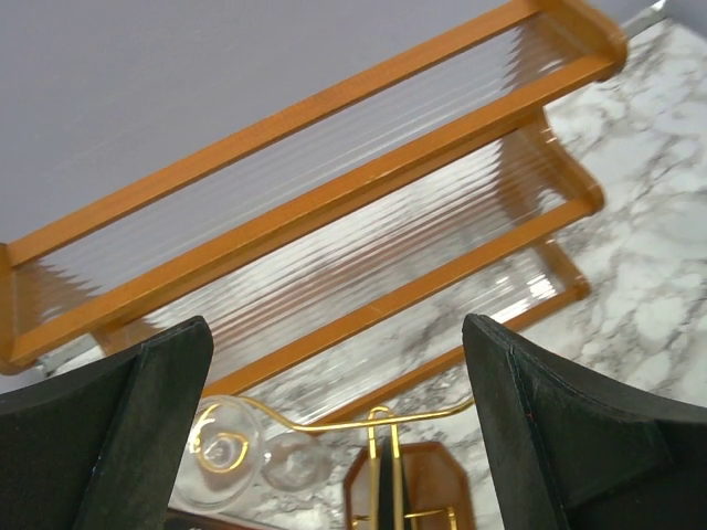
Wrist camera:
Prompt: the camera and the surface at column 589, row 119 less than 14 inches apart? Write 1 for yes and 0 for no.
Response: 0

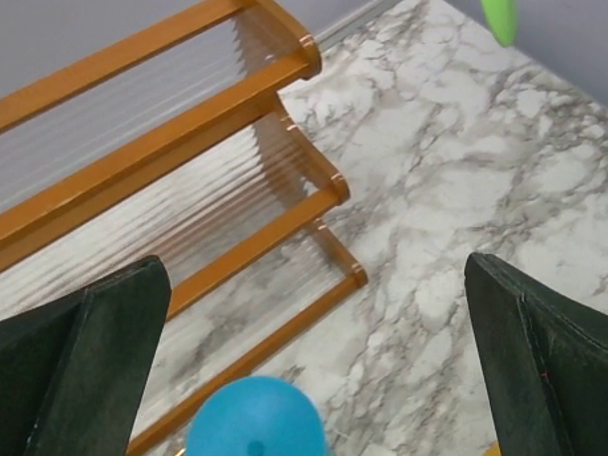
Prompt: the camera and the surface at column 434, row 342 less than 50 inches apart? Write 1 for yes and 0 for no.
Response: 1

